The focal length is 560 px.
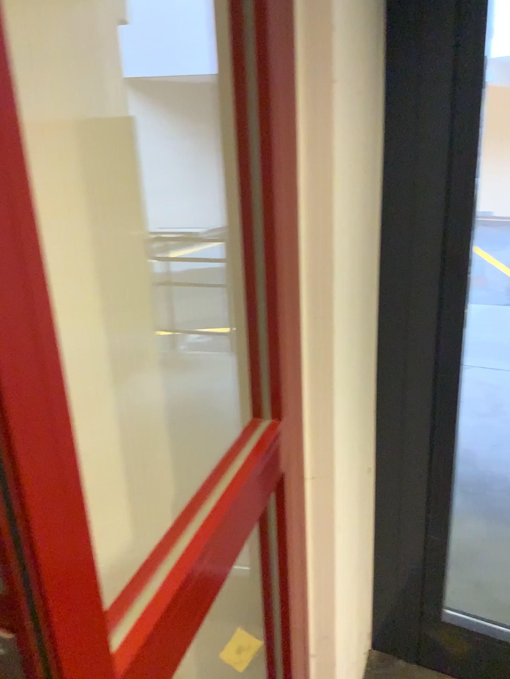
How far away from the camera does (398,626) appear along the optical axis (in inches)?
66.7

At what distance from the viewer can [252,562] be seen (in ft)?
3.74

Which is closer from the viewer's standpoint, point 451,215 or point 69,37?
point 69,37

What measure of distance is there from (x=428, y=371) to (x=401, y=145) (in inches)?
21.4

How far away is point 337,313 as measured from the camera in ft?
3.38

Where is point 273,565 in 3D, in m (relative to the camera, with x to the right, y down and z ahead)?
(0.04, 0.42, 1.01)

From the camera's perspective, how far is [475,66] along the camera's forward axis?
3.89 feet

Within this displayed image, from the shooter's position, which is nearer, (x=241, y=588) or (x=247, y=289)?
(x=247, y=289)

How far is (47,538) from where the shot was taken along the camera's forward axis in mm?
383

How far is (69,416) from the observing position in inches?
50.6

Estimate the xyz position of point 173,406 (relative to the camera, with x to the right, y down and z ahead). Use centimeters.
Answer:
(-17, 15, 115)

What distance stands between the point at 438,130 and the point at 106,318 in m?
0.83

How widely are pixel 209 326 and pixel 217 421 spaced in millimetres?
203

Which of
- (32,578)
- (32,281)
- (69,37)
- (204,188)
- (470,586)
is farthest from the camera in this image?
(470,586)

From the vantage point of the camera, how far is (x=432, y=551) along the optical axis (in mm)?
1552

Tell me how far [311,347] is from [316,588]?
1.72 feet

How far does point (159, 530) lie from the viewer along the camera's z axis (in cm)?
141

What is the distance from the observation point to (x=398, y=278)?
54.0 inches

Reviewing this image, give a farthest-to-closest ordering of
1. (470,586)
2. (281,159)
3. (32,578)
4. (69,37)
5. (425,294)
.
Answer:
(470,586), (425,294), (69,37), (281,159), (32,578)

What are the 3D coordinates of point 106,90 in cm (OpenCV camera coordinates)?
(-28, -47, 109)

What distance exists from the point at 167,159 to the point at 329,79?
0.30 m

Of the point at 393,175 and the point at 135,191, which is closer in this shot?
the point at 135,191

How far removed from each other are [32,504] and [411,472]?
1.30 meters
